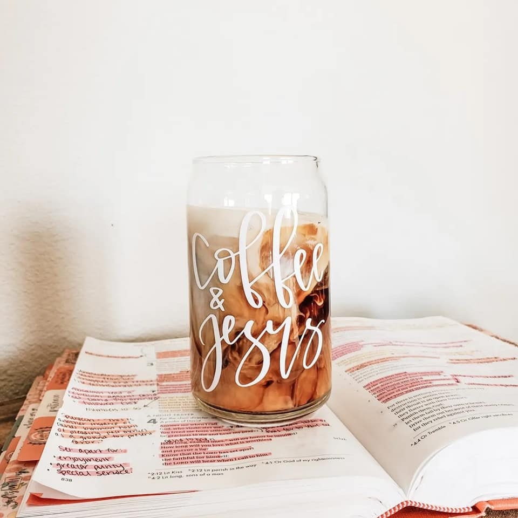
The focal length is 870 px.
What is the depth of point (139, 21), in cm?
57.0
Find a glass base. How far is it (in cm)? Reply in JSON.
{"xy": [263, 415], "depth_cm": 43.5}
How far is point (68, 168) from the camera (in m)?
0.569
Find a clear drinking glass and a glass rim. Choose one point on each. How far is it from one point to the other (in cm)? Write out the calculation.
Clear drinking glass: at (258, 287), depth ≈ 43.1 cm
Glass rim: at (255, 159), depth ≈ 43.0 cm
Gap across the image ≈ 6.3 cm
Depth gap = 43.1 - 43.0 = 0.1 cm
Distance = sqrt(gap across the image^2 + depth gap^2) = sqrt(6.3^2 + 0.1^2) = 6.3 cm
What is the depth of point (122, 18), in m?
0.567
